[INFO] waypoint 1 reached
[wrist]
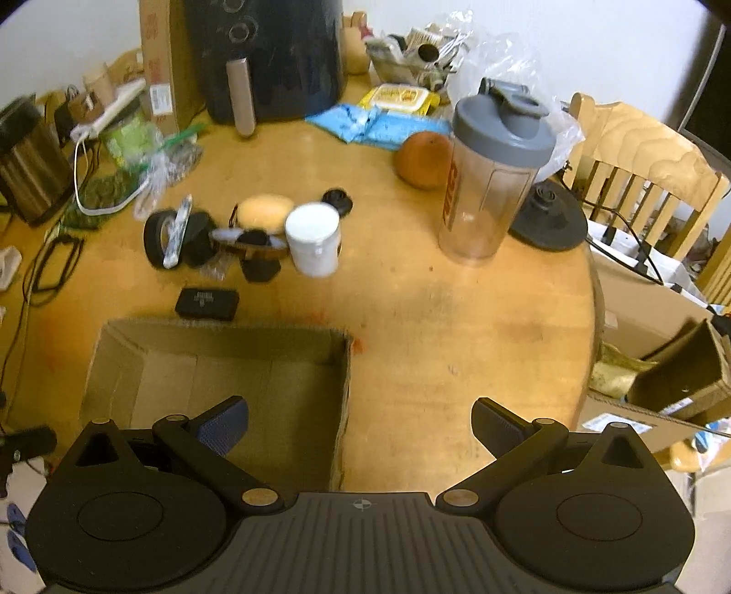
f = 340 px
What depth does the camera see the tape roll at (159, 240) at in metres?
I'd say 0.320 metres.
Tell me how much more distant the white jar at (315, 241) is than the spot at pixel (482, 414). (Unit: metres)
Depth difference is 0.193 metres.
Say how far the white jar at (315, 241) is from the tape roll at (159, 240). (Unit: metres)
approx 0.177 metres
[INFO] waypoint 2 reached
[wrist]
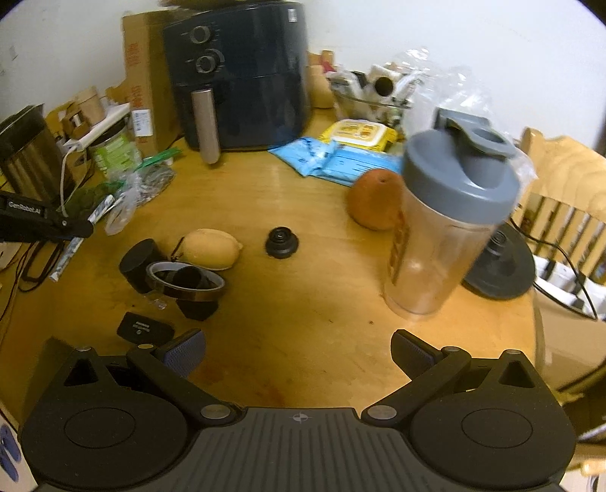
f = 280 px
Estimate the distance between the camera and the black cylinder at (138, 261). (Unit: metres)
0.283 metres, roughly.
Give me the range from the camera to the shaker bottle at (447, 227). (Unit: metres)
It's 0.171 metres away.
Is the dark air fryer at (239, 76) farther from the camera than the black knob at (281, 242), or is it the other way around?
The dark air fryer.
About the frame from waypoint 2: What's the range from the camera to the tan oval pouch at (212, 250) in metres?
It's 0.302 metres away.
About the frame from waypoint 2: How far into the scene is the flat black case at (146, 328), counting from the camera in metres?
0.271 metres or so.
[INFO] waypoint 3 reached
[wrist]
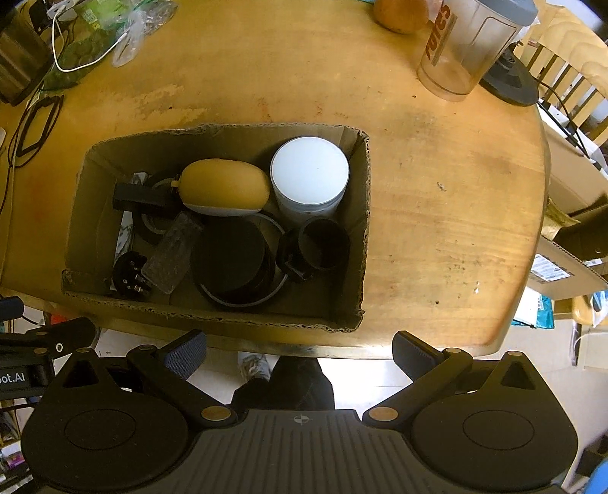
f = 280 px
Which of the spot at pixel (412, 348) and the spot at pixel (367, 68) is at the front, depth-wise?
the spot at pixel (412, 348)
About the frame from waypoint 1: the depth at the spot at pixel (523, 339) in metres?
I'd estimate 0.328 metres.
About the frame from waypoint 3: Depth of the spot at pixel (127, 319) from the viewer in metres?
Roughly 0.236 metres.
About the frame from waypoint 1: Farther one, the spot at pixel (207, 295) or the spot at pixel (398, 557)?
The spot at pixel (207, 295), it's more distant.
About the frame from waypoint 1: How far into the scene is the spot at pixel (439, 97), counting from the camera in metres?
It's roughly 0.487 metres from the lens.
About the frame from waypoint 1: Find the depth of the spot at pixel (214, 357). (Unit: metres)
Roughly 0.311 metres.
